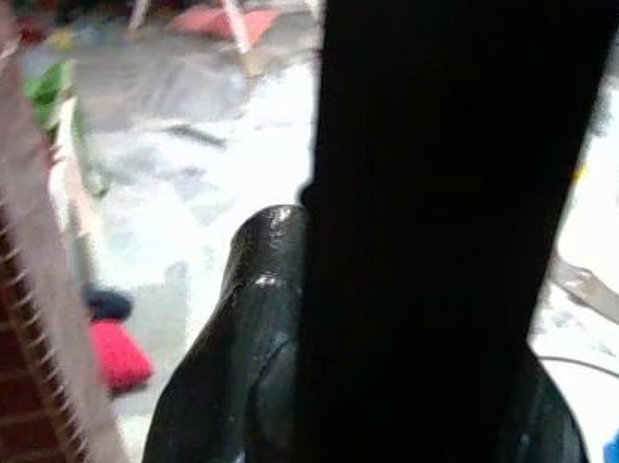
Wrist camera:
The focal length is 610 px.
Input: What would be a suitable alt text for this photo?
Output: A blurry close-up of a black gripper and a wide dark bar above a pale, cluttered floor.
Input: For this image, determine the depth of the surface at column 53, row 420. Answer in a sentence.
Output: The surface at column 53, row 420 is at a depth of 495 millimeters.
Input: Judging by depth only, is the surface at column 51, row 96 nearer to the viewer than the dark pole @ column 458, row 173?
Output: no
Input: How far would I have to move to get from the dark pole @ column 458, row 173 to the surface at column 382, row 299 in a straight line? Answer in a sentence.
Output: Taking depth into account, the dark pole @ column 458, row 173 and the surface at column 382, row 299 are 13 millimeters apart.
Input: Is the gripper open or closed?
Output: It's not possible to tell, because the wide dark bar hides much of the gripper.
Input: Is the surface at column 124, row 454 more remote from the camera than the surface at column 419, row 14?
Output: yes
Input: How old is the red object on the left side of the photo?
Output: The photo can't tell us how old the red object is.
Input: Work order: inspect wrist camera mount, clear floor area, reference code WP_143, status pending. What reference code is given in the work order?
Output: The reference code is WP_143.
